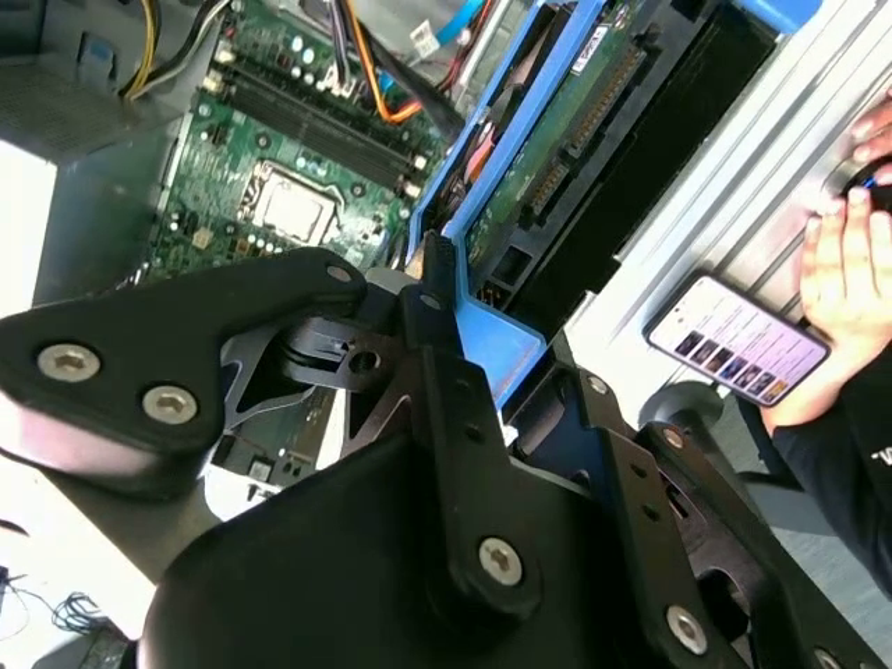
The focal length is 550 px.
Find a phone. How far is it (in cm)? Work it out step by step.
Position in the image: (711, 326)
Edge pixels: (714, 380), (758, 304)
Size in the image = √((758 - 714)² + (380 - 304)²) = 88 px
Actual size ≈ 7.9 cm
Distance = focal length × actual size / size in the image = 550 × 7.9 / 88 = 49.4 cm
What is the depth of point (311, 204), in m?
0.414
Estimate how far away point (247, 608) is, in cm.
5.3
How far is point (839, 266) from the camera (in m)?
0.421
